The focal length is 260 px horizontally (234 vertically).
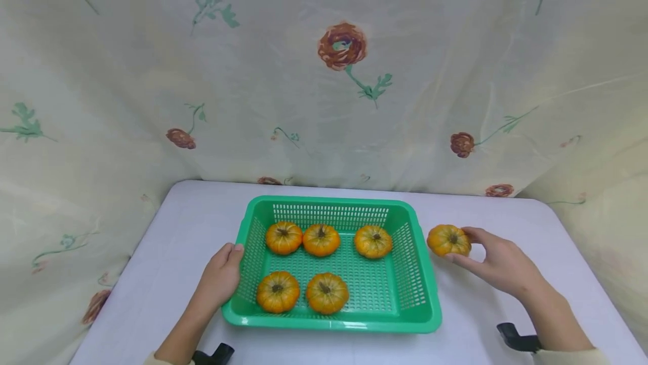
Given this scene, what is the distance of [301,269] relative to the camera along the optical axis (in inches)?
21.43

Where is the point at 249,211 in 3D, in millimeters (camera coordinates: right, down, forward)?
(-134, 68, 521)

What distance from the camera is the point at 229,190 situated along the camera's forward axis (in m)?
0.693

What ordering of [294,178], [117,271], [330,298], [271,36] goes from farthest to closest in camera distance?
[294,178], [117,271], [330,298], [271,36]

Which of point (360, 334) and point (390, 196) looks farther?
point (390, 196)

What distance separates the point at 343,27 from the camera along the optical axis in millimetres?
355

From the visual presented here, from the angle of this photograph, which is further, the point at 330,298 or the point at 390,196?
the point at 390,196

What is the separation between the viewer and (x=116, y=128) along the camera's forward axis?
1.589 feet

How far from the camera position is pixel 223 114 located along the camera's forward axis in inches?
19.69

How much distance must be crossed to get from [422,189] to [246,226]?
471 mm

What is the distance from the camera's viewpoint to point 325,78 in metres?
0.426

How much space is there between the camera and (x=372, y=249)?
1.727ft

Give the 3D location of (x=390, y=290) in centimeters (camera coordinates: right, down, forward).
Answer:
(15.0, 24.3, 51.8)

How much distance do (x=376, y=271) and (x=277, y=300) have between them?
8.58 inches

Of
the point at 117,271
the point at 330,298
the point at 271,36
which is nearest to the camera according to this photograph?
the point at 271,36

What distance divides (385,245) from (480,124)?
314 millimetres

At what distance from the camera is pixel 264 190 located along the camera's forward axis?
0.689 m

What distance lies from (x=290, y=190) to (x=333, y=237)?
212mm

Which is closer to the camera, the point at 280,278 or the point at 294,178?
the point at 280,278

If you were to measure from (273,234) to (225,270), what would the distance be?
149 millimetres

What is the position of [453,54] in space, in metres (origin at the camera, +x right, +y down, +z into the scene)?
(0.212, -0.217, 0.396)

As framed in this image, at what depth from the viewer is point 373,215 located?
0.603 m

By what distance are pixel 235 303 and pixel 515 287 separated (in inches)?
16.96
